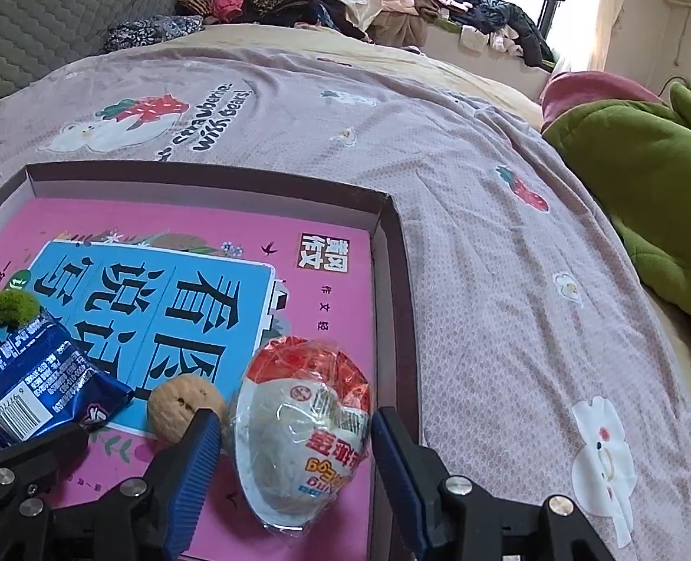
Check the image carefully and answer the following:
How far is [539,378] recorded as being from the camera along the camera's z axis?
0.653 ft

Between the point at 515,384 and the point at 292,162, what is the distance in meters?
0.25

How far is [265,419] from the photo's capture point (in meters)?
0.10

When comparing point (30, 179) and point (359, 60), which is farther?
point (359, 60)

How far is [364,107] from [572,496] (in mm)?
470

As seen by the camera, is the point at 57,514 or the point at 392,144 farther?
the point at 392,144

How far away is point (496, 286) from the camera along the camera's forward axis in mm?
250

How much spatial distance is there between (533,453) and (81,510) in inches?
7.93

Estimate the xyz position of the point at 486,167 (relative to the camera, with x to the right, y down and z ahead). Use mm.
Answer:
(168, -136, 391)

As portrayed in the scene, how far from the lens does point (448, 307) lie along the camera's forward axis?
0.23m

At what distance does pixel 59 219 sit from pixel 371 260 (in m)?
0.23

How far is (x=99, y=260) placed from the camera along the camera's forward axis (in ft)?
0.62

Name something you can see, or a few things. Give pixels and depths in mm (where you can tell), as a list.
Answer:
- blue snack packet [37, 383]: 105 mm
- walnut [181, 403]: 119 mm
- shallow box [394, 241]: 222 mm
- green blanket [685, 218]
- clear red-and-white egg packet [308, 430]

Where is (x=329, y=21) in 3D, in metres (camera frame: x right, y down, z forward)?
(-0.028, -1.355, 1.531)

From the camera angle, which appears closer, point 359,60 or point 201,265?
point 201,265

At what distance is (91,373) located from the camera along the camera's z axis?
0.396 ft

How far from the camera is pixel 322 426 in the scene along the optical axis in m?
0.10

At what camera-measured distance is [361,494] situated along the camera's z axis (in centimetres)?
13.1
